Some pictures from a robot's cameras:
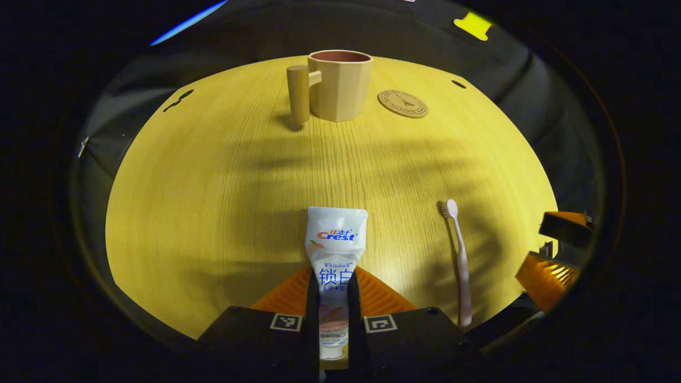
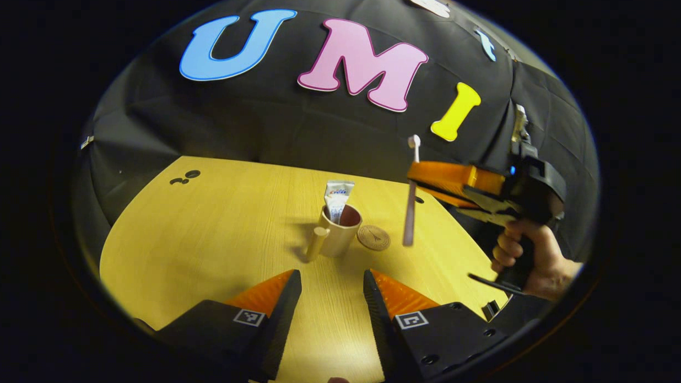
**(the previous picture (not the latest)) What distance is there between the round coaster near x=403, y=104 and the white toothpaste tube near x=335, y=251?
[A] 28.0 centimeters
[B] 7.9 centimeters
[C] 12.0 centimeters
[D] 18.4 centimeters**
[A] 28.0 centimeters

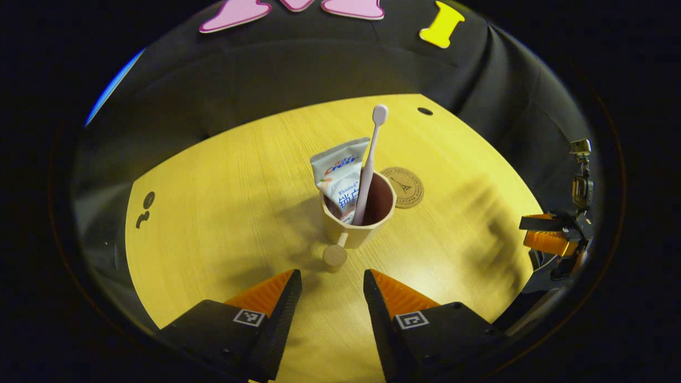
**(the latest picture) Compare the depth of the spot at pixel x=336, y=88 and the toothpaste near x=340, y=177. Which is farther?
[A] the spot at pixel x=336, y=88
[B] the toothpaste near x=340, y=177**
[A] the spot at pixel x=336, y=88

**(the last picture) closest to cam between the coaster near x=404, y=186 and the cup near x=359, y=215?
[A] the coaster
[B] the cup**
[B] the cup

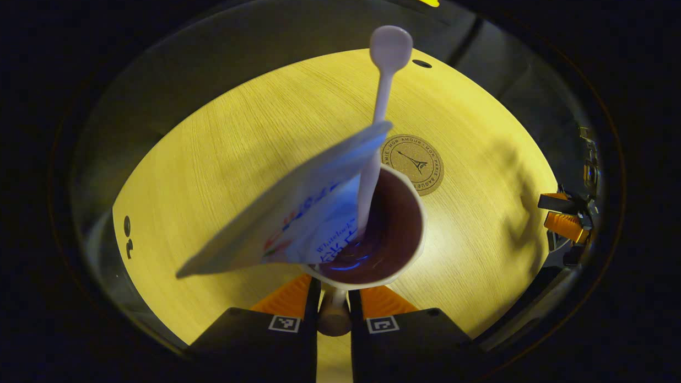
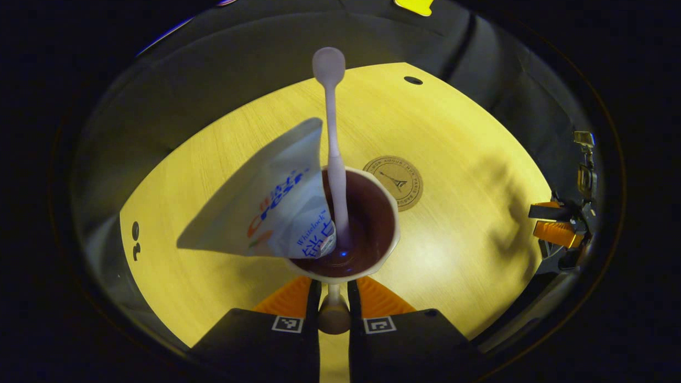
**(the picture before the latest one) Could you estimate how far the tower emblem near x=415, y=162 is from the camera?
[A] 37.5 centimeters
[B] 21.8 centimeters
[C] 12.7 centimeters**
[B] 21.8 centimeters

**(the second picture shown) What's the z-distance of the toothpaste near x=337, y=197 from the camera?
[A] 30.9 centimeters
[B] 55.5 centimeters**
[A] 30.9 centimeters

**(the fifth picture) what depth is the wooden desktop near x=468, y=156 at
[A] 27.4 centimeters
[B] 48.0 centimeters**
[A] 27.4 centimeters

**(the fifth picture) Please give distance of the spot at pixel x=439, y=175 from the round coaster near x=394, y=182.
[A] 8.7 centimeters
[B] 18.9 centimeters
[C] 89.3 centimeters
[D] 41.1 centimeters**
[A] 8.7 centimeters

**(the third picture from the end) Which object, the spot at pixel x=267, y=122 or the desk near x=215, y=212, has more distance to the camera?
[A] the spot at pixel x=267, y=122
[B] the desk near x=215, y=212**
[A] the spot at pixel x=267, y=122

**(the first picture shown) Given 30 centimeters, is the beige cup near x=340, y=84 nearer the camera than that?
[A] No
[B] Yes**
[B] Yes

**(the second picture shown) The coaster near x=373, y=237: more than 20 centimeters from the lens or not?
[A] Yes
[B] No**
[A] Yes

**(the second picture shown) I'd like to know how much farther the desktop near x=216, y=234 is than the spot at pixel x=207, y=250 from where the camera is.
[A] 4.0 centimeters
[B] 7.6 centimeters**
[A] 4.0 centimeters

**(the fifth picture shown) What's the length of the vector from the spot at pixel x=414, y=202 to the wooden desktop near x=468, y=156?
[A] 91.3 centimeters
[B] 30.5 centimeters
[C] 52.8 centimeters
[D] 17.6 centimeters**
[D] 17.6 centimeters

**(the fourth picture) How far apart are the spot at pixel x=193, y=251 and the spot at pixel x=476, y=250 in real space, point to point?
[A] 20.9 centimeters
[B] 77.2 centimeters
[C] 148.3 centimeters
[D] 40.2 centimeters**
[D] 40.2 centimeters

